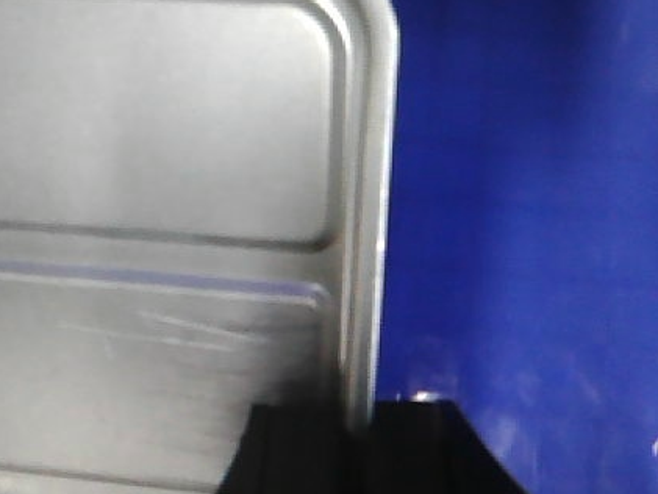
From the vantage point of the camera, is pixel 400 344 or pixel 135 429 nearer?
pixel 135 429

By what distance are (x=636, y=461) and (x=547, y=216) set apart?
106 mm

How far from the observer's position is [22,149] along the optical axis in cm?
13.4

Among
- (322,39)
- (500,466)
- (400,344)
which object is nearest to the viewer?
(500,466)

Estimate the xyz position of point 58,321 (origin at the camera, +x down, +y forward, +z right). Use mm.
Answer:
(13, 135, -47)

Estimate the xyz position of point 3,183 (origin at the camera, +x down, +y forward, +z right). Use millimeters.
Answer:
(-11, 134, -56)

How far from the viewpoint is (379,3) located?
0.113m

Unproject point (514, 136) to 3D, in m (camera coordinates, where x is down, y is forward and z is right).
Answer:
(-0.049, 0.343, 0.083)

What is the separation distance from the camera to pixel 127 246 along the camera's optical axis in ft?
0.435

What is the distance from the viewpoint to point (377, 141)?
0.377 ft

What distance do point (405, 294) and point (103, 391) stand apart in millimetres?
198

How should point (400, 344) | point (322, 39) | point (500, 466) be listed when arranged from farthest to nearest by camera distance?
point (400, 344), point (322, 39), point (500, 466)

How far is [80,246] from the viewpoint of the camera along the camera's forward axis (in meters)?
0.134

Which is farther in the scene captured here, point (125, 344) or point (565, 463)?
point (565, 463)

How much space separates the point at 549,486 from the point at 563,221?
4.50 inches

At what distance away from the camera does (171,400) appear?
0.134 m

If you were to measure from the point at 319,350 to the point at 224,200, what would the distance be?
0.030 meters

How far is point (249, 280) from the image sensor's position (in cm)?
12.9

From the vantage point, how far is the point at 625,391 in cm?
29.6

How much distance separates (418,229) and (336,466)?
0.240 meters

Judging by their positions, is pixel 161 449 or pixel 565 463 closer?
pixel 161 449

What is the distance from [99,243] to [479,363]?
221 mm

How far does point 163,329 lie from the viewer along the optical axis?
0.133 metres
